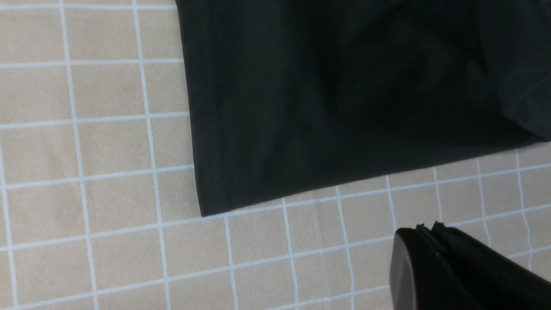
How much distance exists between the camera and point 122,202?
0.276 metres

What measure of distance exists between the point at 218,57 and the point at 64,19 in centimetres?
10.7

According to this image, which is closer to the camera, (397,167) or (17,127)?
(17,127)

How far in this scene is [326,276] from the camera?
31.7cm

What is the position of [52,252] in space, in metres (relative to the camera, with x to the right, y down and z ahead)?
(-0.151, 0.062, 0.262)

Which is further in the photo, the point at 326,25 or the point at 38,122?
the point at 326,25

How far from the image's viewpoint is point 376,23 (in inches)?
13.05

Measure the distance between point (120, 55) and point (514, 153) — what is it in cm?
36.2

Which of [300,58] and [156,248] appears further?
[300,58]

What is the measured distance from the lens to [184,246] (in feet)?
0.940

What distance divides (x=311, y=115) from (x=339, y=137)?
0.029 meters

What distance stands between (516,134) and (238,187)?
27.1 centimetres

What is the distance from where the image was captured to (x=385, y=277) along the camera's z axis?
0.333 meters

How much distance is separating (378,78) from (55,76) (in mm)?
245

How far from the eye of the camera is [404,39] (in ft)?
1.111

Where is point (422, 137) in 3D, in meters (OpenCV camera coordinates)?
(0.126, -0.019, 0.337)

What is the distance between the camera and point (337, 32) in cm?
32.1

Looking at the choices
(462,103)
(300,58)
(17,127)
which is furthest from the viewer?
(462,103)

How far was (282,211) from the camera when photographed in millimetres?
309

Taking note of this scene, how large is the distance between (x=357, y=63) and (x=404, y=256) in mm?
243

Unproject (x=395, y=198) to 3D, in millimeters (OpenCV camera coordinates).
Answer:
(104, 34, 340)

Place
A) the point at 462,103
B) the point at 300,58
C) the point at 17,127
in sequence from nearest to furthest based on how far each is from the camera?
1. the point at 17,127
2. the point at 300,58
3. the point at 462,103

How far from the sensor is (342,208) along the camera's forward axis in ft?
1.065
